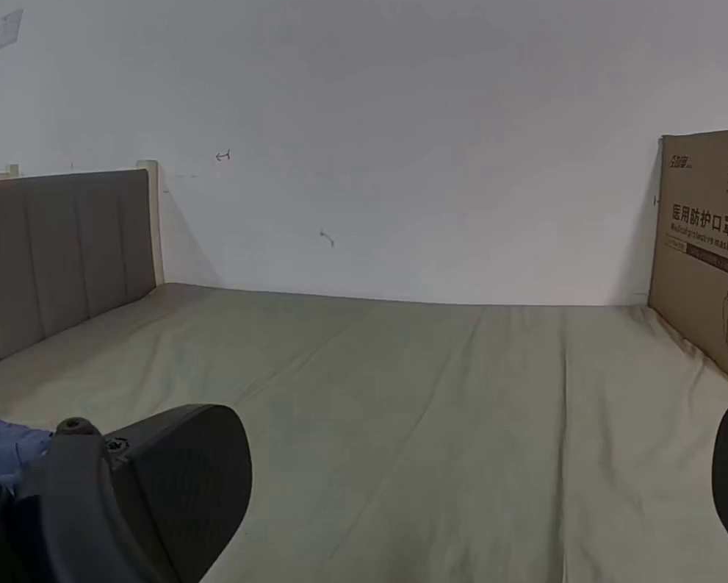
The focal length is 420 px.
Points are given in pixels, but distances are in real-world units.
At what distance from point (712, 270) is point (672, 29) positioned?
686 mm

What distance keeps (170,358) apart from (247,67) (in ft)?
2.64

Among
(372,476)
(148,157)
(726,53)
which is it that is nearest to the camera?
(372,476)

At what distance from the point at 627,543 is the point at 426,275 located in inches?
33.91

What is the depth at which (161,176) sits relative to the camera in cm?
124.1

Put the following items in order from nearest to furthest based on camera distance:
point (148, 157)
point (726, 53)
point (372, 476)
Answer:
point (372, 476) < point (726, 53) < point (148, 157)

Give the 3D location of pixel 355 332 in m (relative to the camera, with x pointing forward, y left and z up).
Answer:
(0.948, 0.020, -0.092)

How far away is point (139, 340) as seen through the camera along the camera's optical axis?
87.7 centimetres

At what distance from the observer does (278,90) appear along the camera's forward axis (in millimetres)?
1074

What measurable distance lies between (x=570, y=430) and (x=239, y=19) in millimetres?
1303

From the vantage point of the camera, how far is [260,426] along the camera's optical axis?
0.61 m

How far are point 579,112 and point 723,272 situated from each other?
551 mm

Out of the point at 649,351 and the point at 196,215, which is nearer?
the point at 649,351

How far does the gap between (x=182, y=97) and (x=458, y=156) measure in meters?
0.87

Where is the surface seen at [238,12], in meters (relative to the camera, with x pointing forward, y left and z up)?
(1.036, 0.426, 0.784)

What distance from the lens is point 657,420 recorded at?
51.6cm

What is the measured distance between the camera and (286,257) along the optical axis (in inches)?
47.61

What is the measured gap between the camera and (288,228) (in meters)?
1.18

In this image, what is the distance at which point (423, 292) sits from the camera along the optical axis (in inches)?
45.03

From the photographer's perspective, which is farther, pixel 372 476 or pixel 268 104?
pixel 268 104

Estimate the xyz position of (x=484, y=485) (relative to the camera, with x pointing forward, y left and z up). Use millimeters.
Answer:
(467, -131, -241)

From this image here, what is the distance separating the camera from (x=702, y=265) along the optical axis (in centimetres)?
71.0

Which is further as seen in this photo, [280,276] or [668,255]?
[280,276]
